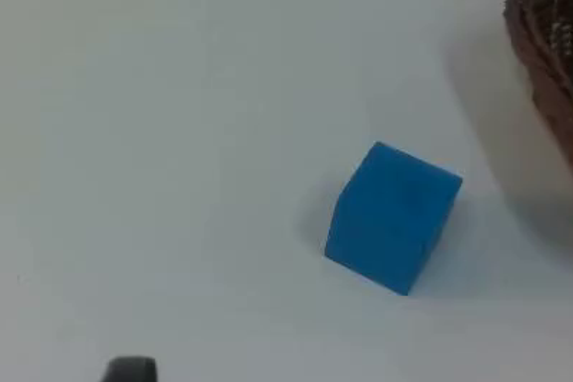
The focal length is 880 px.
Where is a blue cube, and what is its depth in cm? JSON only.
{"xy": [394, 207], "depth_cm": 44.0}
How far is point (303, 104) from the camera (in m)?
0.554
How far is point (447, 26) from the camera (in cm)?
60.5
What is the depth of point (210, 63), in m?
0.576
